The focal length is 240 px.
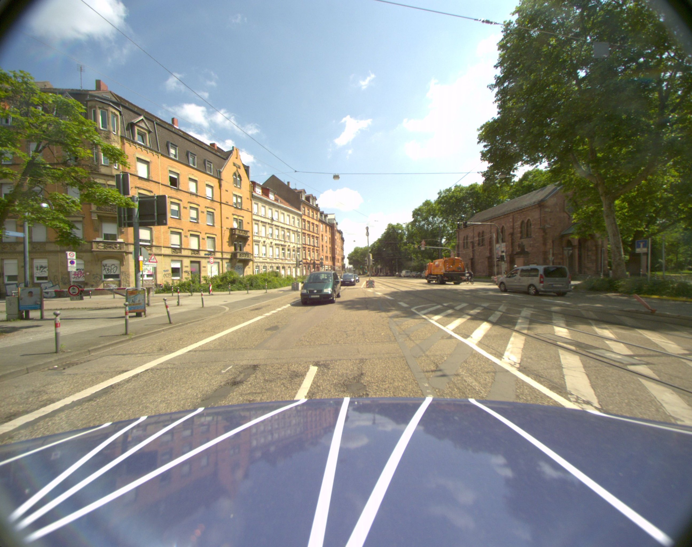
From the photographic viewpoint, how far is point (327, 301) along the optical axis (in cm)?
1212

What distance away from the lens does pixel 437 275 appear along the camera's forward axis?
28987mm

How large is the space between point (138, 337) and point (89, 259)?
22.8 m

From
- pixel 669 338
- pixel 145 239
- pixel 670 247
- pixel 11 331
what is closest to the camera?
pixel 669 338

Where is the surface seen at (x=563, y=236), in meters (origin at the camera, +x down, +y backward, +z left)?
(-4.84, -29.90, -26.60)

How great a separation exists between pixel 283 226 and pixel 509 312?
42.7 metres

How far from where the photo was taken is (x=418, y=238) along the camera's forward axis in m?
64.6

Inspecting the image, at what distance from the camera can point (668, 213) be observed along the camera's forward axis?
2838cm

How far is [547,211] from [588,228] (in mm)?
10126

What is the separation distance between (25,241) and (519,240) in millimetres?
43965

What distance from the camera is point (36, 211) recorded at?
799cm

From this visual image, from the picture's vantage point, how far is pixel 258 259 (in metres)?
40.2

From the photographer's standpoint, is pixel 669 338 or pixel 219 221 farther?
pixel 219 221

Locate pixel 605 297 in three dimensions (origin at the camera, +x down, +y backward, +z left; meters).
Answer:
(1.28, -14.74, -15.68)

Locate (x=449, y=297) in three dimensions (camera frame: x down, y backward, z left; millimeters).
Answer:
(1389, -15916, -6727)

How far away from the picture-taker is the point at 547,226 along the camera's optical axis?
29.5 m

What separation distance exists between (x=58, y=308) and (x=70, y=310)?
2.73 metres

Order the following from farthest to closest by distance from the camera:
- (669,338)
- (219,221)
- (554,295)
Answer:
(219,221) > (554,295) > (669,338)

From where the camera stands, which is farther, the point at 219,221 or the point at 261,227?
the point at 261,227

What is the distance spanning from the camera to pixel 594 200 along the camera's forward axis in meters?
18.3

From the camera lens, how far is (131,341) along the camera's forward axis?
6659 mm

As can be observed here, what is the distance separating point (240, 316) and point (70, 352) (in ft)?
17.1
